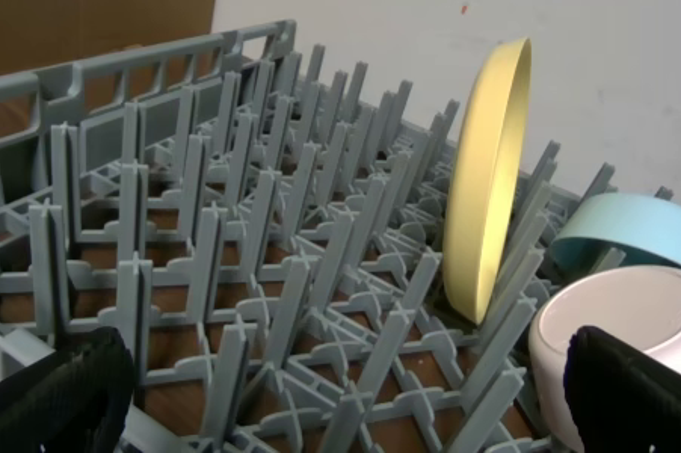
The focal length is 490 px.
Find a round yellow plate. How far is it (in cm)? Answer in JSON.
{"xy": [497, 107], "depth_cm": 24.7}
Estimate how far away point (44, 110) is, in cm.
31.6
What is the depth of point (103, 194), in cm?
36.2
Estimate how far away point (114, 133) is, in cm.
37.0
